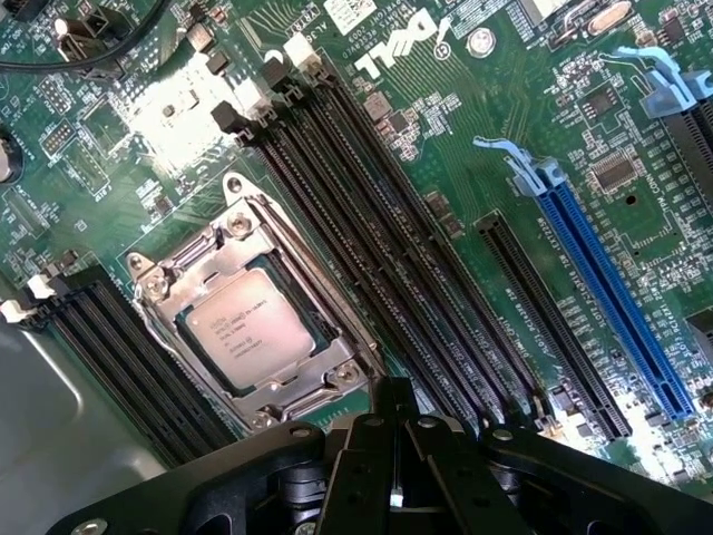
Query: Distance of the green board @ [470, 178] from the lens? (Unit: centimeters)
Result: approximately 14.4cm
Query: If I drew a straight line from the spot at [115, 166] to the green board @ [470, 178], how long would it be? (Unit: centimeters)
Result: approximately 13.4cm
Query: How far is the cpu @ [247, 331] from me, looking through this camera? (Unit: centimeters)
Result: approximately 16.9cm
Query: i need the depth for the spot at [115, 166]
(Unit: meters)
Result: approximately 0.169m
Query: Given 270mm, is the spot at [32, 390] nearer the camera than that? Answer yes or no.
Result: yes
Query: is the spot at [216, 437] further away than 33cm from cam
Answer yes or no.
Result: no
